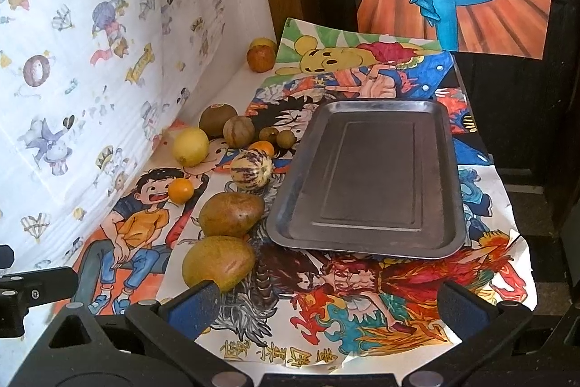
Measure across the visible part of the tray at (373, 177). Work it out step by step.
Real span ≈ 20.1 cm
Opposite edges: (287, 175), (459, 180)
Span in the image = sqrt((459 - 287)^2 + (180 - 175)^2) = 172 px
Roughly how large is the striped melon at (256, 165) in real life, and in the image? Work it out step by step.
Real span ≈ 5.1 cm
Opposite edges: (235, 183), (269, 156)
Span in the image = sqrt((269 - 235)^2 + (183 - 156)^2) = 43 px
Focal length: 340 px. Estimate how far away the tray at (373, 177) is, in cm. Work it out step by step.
Depth = focal length * real span / span in the image = 340 * 20.1 / 172 = 39.7 cm
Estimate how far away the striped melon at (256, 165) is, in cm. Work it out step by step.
Depth = focal length * real span / span in the image = 340 * 5.1 / 43 = 40.3 cm
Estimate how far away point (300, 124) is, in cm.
51.0
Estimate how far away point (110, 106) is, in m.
0.35
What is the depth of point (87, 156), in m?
0.32
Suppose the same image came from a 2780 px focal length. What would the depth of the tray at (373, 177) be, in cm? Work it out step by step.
Depth = focal length * real span / span in the image = 2780 * 20.1 / 172 = 324.9 cm
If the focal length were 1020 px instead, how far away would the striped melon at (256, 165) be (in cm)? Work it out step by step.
Depth = focal length * real span / span in the image = 1020 * 5.1 / 43 = 121.0 cm
